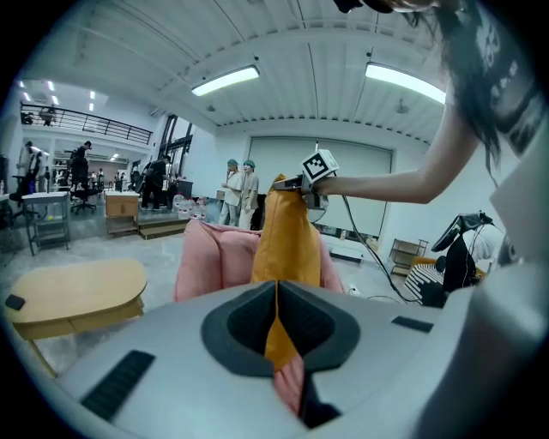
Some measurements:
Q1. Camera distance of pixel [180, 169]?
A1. 4.16 m

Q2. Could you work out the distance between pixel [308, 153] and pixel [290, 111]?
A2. 1.00 m

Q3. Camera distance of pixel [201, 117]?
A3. 2.55 m

